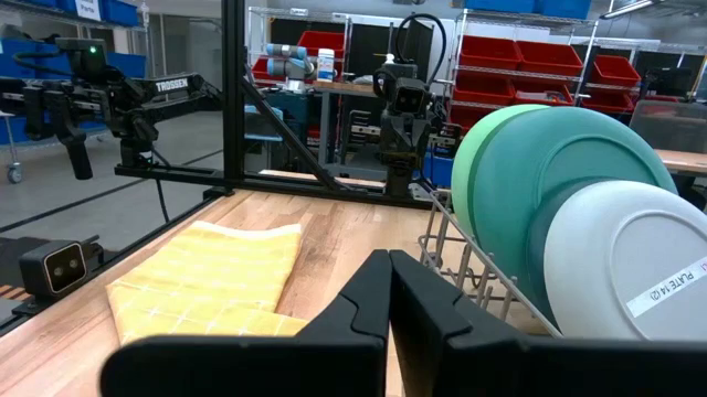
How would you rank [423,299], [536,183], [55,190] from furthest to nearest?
[55,190]
[536,183]
[423,299]

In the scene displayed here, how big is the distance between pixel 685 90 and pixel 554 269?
4655mm

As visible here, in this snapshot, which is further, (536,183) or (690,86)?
(690,86)

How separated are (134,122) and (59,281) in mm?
483

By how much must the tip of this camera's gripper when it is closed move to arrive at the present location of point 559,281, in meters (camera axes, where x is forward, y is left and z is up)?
(0.196, -0.165, -0.051)

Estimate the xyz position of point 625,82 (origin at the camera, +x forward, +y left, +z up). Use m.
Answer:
(3.513, -2.686, 1.184)

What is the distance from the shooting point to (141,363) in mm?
35

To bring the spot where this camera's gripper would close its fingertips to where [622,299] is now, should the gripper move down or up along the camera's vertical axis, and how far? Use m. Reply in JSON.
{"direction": "down", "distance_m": 0.062}

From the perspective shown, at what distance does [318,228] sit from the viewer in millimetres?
623

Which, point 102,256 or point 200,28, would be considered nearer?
point 102,256

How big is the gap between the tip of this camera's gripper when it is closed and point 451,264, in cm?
45.7

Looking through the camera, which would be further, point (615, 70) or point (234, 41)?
point (615, 70)

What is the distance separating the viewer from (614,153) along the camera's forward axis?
15.15 inches

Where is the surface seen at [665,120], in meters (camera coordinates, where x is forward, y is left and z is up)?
(2.802, -2.457, 0.638)

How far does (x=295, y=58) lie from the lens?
2.600 meters

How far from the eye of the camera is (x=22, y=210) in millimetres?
2425

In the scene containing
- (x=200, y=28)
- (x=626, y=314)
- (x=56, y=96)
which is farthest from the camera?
(x=200, y=28)

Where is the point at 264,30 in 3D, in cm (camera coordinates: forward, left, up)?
(450.4, 115.6, 216.9)

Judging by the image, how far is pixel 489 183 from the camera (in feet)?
1.254

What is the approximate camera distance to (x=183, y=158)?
329.7 cm

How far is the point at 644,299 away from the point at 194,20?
5.264 metres

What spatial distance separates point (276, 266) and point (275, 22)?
4.765 metres

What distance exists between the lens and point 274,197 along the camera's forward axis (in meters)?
0.756

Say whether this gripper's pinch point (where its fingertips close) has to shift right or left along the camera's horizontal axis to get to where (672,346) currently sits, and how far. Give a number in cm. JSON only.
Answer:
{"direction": "right", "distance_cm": 2.0}

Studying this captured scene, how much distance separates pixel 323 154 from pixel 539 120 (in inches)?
98.46

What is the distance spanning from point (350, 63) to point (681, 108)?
10.762 feet

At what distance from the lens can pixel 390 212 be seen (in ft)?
2.410
